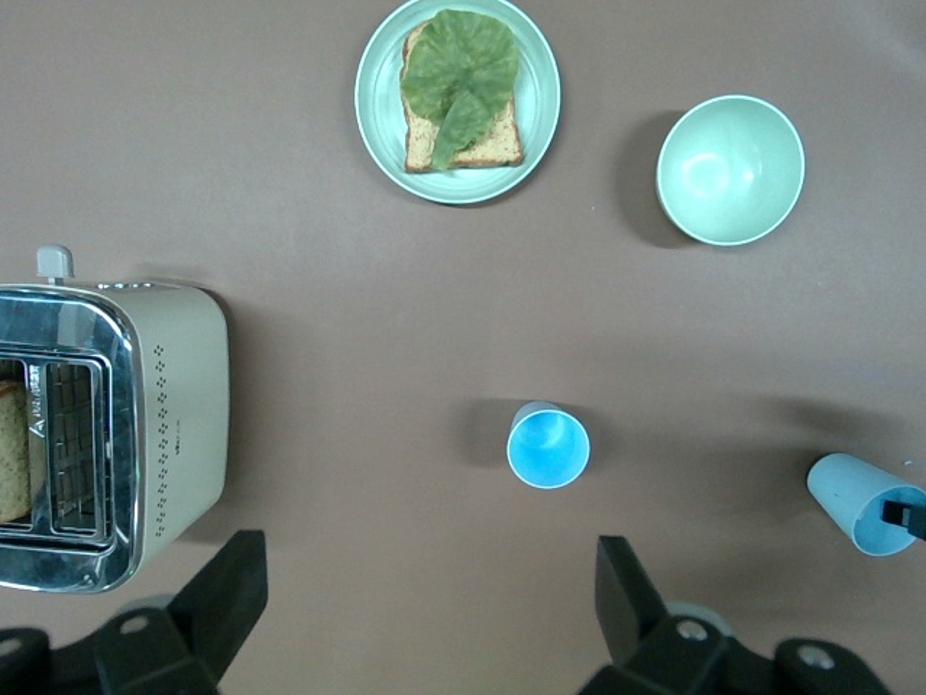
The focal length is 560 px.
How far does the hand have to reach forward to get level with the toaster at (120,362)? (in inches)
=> The forward distance from the fingertips along the gripper's pointing direction to the toaster at (120,362) is 10.7 inches.
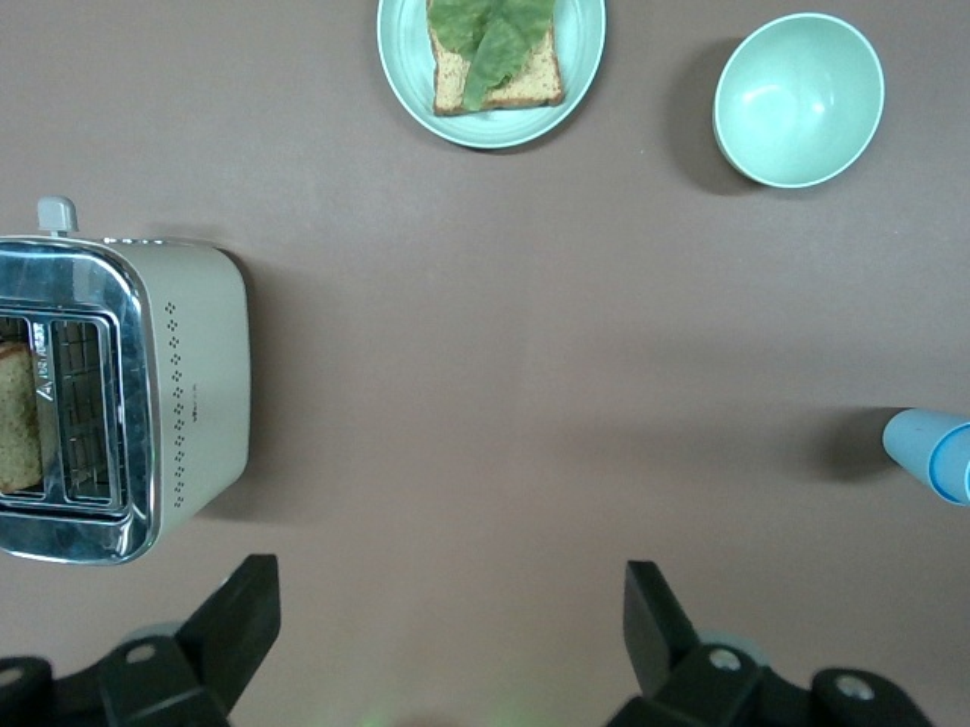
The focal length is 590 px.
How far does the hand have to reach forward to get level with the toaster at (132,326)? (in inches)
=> The forward distance from the fingertips along the gripper's pointing direction to the toaster at (132,326) is 10.4 inches.
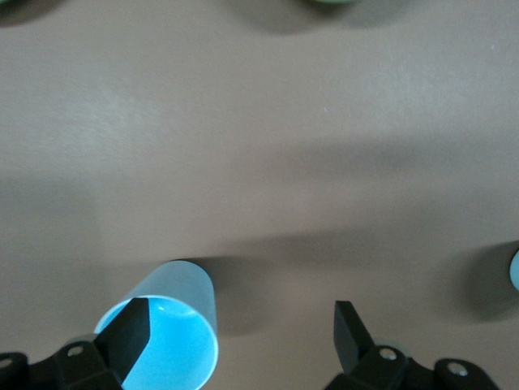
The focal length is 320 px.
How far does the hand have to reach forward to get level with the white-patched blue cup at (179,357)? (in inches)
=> The forward distance from the fingertips along the gripper's pointing direction to the white-patched blue cup at (179,357) is 2.5 inches.
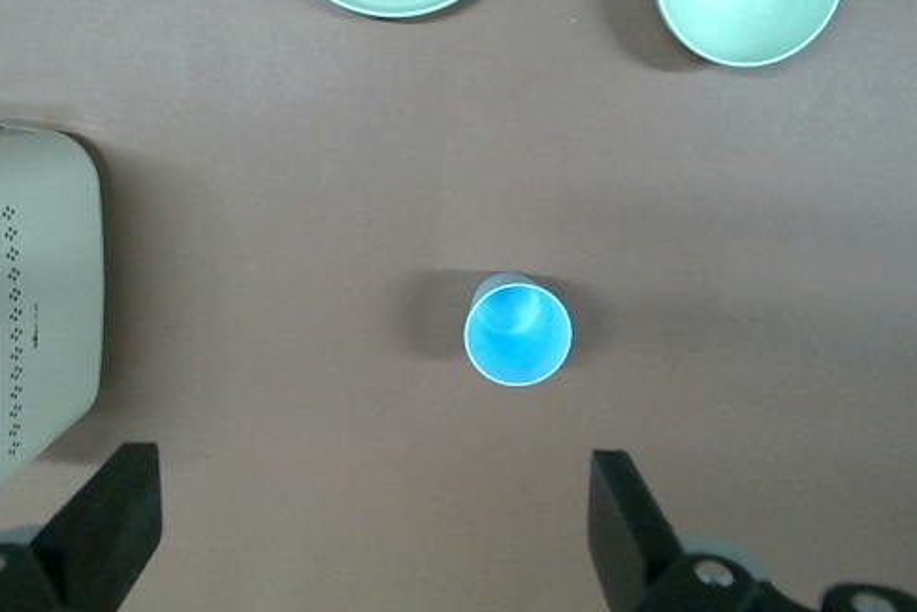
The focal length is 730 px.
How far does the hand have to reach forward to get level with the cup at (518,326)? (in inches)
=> The forward distance from the fingertips along the gripper's pointing direction to the cup at (518,326) is 16.7 inches.
